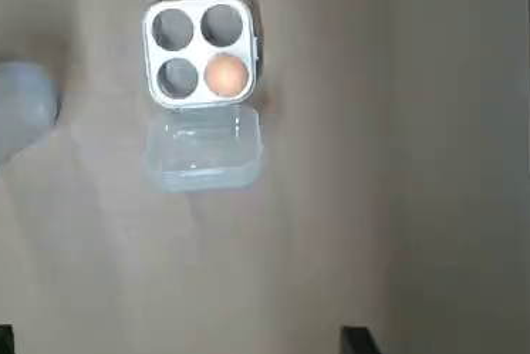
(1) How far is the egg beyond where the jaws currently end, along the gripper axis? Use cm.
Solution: About 36.6 centimetres
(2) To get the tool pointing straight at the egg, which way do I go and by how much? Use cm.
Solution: 1.9 centimetres right, then 8.0 centimetres up
